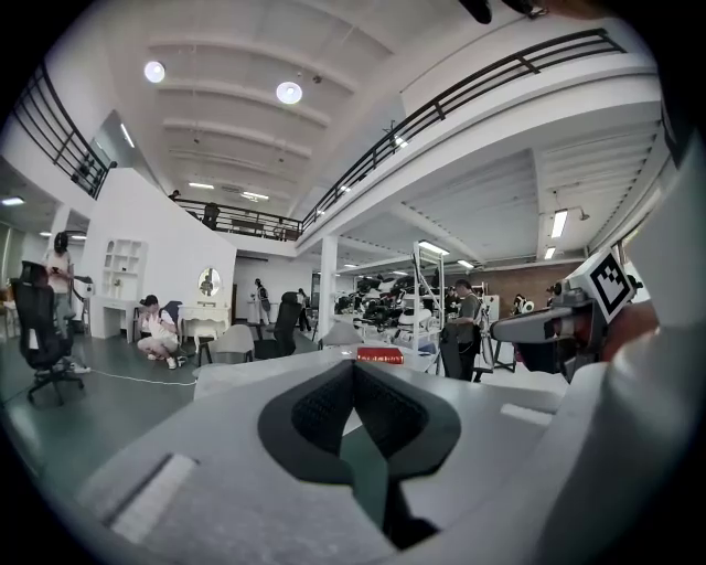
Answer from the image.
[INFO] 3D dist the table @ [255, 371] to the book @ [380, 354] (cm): 69
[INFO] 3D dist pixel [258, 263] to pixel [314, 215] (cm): 264
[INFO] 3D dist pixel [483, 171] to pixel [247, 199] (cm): 902
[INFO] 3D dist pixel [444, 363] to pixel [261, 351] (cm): 199
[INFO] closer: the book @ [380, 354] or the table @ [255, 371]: table
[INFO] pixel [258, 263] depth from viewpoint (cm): 545
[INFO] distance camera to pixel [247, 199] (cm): 692
